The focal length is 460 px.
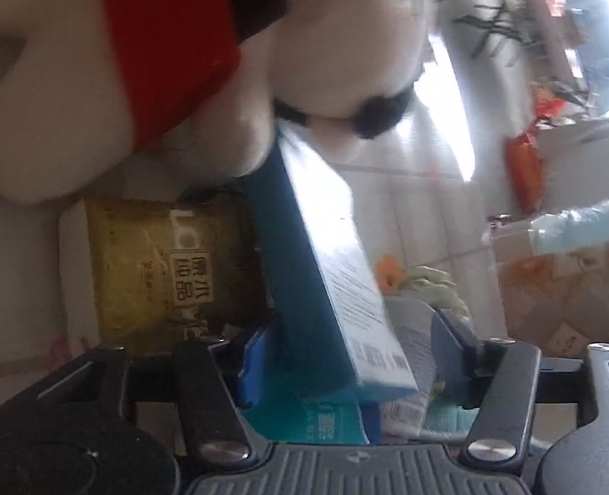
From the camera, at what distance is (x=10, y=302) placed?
4.44 inches

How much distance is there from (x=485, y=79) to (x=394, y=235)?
2.11 metres

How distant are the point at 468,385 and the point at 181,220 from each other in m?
0.10

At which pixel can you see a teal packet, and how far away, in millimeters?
[313, 423], 126 millimeters

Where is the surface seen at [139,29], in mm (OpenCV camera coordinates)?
(-44, -54, 102)

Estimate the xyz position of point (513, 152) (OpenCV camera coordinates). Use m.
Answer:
(1.009, -0.454, 2.023)

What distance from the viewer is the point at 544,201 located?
2.13 m

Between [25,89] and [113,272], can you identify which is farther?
[113,272]

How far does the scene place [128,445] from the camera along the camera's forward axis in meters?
0.06

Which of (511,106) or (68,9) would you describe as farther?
(511,106)

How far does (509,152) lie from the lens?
2037 mm

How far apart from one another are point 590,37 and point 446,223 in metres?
3.71

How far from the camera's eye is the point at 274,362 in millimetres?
121

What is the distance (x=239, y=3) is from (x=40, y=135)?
6.5 cm

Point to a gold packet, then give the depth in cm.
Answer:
(159,271), 13.4 cm

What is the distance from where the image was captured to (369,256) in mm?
271

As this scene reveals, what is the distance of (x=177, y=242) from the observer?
141mm

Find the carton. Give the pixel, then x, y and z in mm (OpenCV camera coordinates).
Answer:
(337, 282), at (10, 10, 134)

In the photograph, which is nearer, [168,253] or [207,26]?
[207,26]

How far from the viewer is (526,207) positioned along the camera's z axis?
2.07 meters
